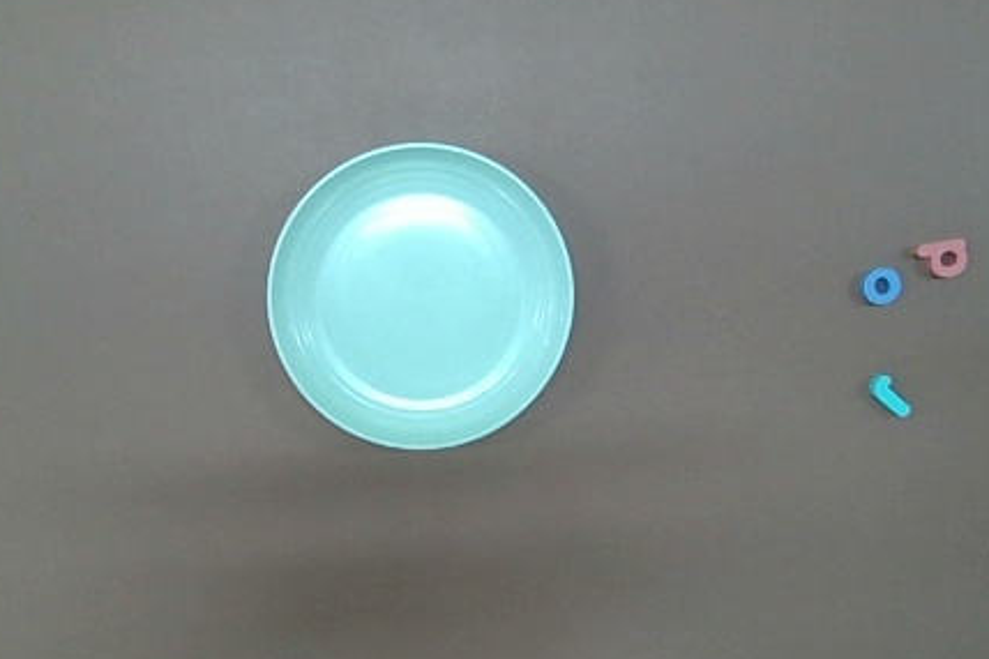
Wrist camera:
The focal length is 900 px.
Q: width check, the green plate vs 9 centimetres: is it wider
Return JSON.
A: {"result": true}
